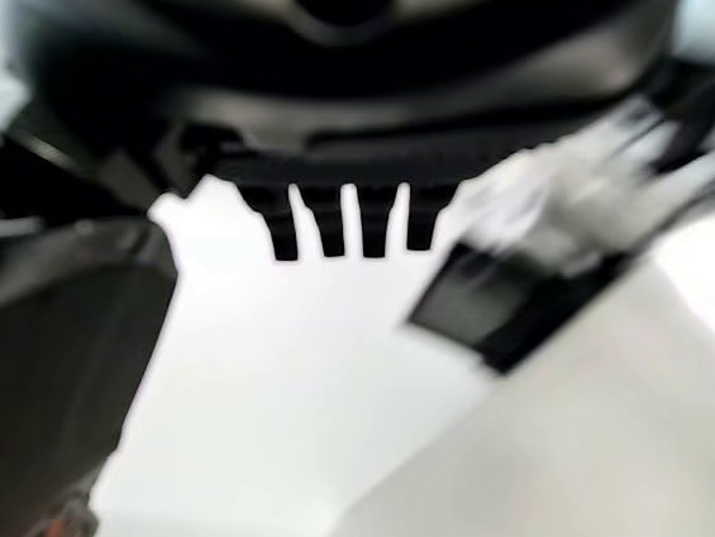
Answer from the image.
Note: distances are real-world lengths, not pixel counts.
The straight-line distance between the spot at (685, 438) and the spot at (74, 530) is 343mm.
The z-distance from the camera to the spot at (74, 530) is 92mm.
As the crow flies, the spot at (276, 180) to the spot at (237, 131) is 16mm.
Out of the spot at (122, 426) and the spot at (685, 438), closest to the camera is the spot at (122, 426).
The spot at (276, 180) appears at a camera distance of 76mm.
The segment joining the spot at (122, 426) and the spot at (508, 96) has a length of 92mm.
